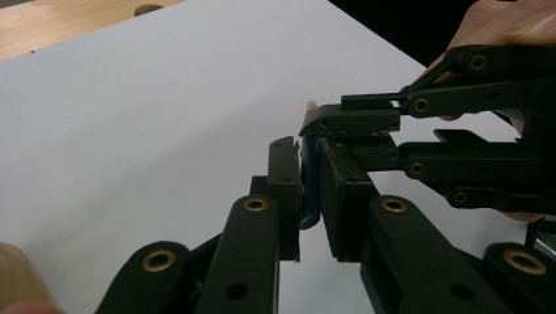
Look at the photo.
**Which is farther away in this picture, the spot at pixel 287,13 or the spot at pixel 109,92? Answer in a sentence.**
The more distant is the spot at pixel 287,13.

**Estimate depth: the spot at pixel 43,240. [centimeters] Answer in a sentence.**
It's 19.3 centimetres away.

**Judging from the image, how far is the spot at pixel 287,13 from the spot at pixel 289,47? [centimeters] Tell me briefly.**
~7.9 centimetres

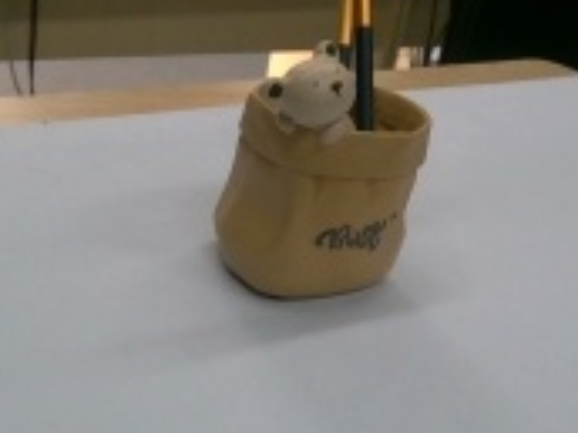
**Which is farther away in this picture, the spot at pixel 505,193 or the spot at pixel 391,62? Answer in a sentence.**
The more distant is the spot at pixel 391,62.

**Estimate depth: the spot at pixel 569,273. [centimeters] Answer in a sentence.**
It's 37.8 centimetres away.

**Judging from the image, how far is the spot at pixel 331,82 from the spot at pixel 559,129? [centimeters] Tell me briefly.**
~36.1 centimetres

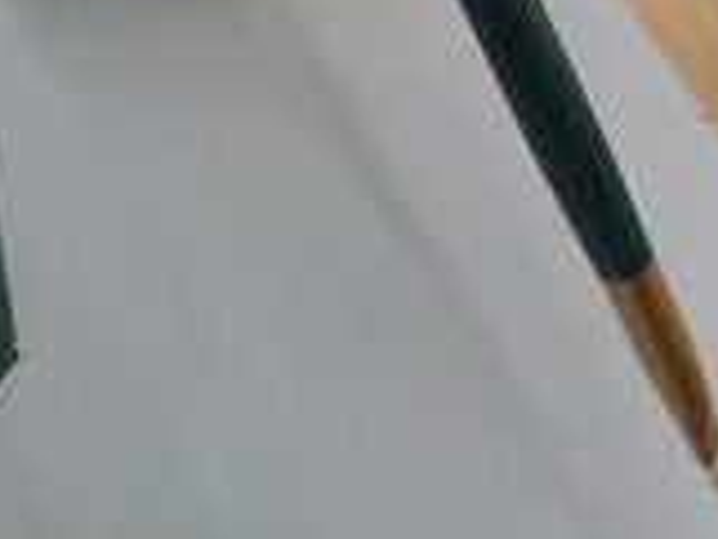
**Which is farther away in this picture, the spot at pixel 69,505 or the spot at pixel 109,55? Answer in a sentence.**
The more distant is the spot at pixel 109,55.

**Estimate depth: the spot at pixel 234,211. [centimeters] Answer in a sentence.**
It's 24.9 centimetres away.

**Judging from the image, how far is the spot at pixel 2,51 from the spot at pixel 100,425? [centimeters] Tell me briefly.**
~9.6 centimetres

